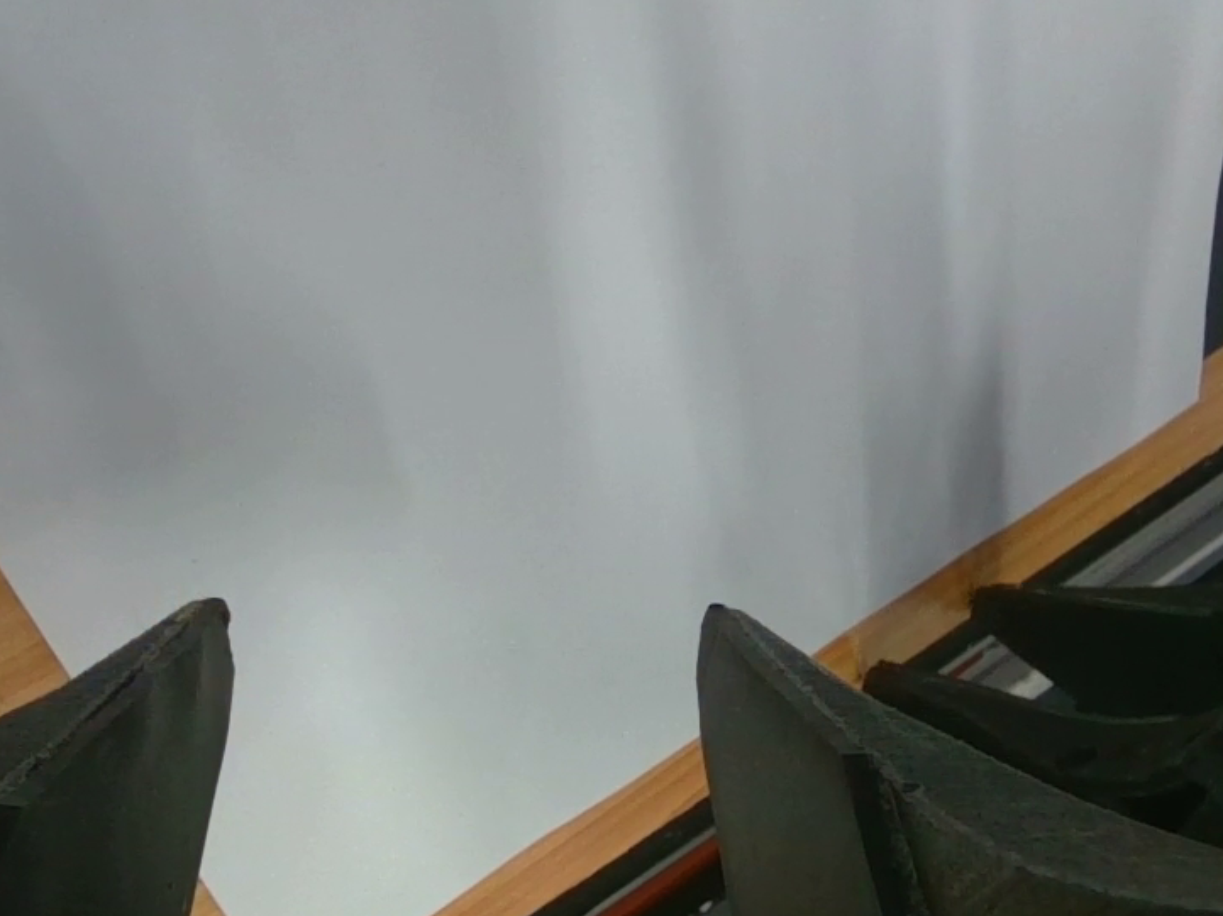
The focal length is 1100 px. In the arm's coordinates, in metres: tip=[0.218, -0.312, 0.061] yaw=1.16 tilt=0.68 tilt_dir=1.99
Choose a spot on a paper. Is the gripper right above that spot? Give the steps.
Paper: at (493, 264)
Going straight down, the gripper lands at: (318, 502)
Error right in the image ≈ 0.033 m
Error up in the image ≈ 0.039 m
Image right, in the arm's axes = (cos(yaw), sin(yaw)) = (cos(1.16), sin(1.16)) = (0.399, 0.917)
Image up, in the arm's axes = (-sin(yaw), cos(yaw)) = (-0.917, 0.399)
Move = error right × image right + error up × image up = 0.033 × (0.399, 0.917) + 0.039 × (-0.917, 0.399) = (-0.023, 0.046) m
New position = tip + move = (0.218, -0.312) + (-0.023, 0.046) = (0.195, -0.266) m
Length of the move = √((-0.023)² + 0.046²) = 0.051 m
Lined up (within 0.02 m)? 0.051 ≥ 0.02, so no
